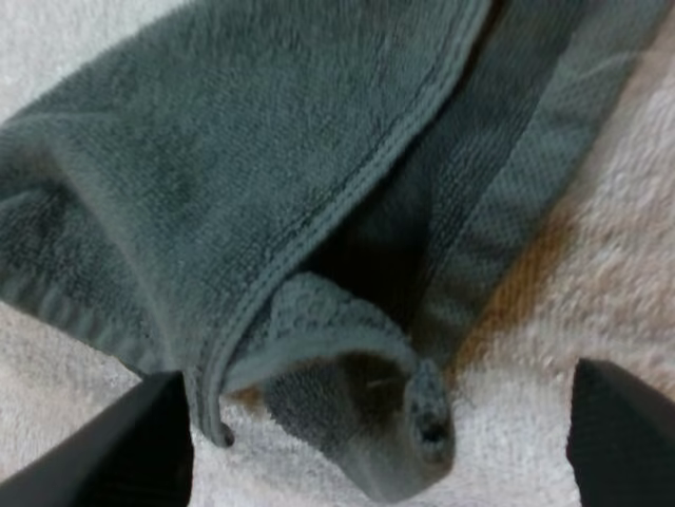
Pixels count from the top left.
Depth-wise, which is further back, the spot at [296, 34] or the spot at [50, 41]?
spot at [50, 41]
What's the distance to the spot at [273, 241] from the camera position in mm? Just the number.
185
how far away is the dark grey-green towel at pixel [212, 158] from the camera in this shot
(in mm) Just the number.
201
